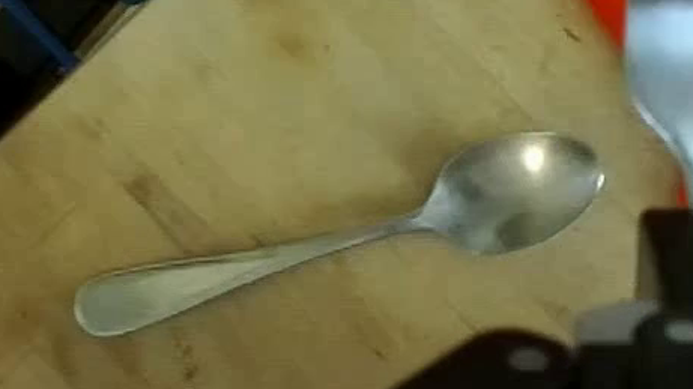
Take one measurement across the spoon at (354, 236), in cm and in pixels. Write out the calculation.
Physical span: about 19.5 cm
Endpoints: (77, 316), (599, 167)
Apparent span = sqrt((599 - 77)^2 + (316 - 167)^2) = 543 px
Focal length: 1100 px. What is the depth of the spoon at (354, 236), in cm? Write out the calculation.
Distance = focal length * physical span / apparent span = 1100 * 19.5 / 543 = 39.5 cm
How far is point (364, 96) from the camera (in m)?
0.408
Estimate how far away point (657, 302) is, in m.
0.144
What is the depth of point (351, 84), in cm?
40.8
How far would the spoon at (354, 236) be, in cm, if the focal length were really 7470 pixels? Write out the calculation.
Distance = focal length * physical span / apparent span = 7470 * 19.5 / 543 = 268.3 cm
